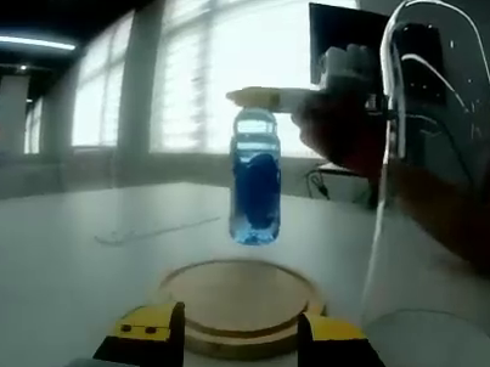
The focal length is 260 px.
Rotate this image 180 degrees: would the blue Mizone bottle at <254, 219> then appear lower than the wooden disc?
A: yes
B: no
A

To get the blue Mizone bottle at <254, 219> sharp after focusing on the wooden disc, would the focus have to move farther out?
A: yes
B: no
A

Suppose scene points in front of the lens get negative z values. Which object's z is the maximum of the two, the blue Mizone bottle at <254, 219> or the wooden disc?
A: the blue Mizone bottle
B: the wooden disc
B

